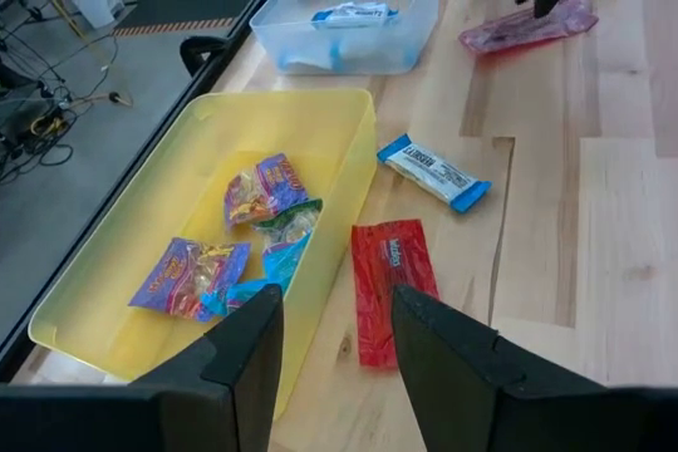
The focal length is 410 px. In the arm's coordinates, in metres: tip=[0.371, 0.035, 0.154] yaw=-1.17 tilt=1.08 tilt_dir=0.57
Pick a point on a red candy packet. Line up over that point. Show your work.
Red candy packet: at (388, 244)
Where the gripper would land: (404, 441)
Error right in the picture ≈ 0.009 m (as if seen from straight overhead; perspective puts the point's pixel left of the landing spot)
Error up in the picture ≈ 0.126 m
Picture right, in the arm's axes = (cos(yaw), sin(yaw)) = (cos(-1.17), sin(-1.17)) = (0.390, -0.921)
Picture up, in the arm's axes = (-sin(yaw), cos(yaw)) = (0.921, 0.390)
Move = error right × picture right + error up × picture up = 0.009 × (0.390, -0.921) + 0.126 × (0.921, 0.390) = (0.120, 0.041) m
Target = tip + move = (0.371, 0.035) + (0.120, 0.041) = (0.491, 0.076) m
Distance to move = √(0.120² + 0.041²) = 0.127 m
Lined up to begin with (within 0.02 m)? 0.127 ≥ 0.02, so no
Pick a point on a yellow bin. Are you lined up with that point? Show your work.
Yellow bin: at (231, 129)
Where the gripper would land: (404, 441)
Error right in the picture ≈ -0.122 m
Error up in the picture ≈ 0.283 m
Picture right, in the arm's axes = (cos(yaw), sin(yaw)) = (cos(-1.17), sin(-1.17)) = (0.390, -0.921)
Picture up, in the arm's axes = (-sin(yaw), cos(yaw)) = (0.921, 0.390)
Move = error right × picture right + error up × picture up = -0.122 × (0.390, -0.921) + 0.283 × (0.921, 0.390) = (0.213, 0.223) m
Target = tip + move = (0.371, 0.035) + (0.213, 0.223) = (0.584, 0.258) m
Distance to move = √(0.213² + 0.223²) = 0.308 m
Lined up (within 0.02 m)? 0.308 ≥ 0.02, so no
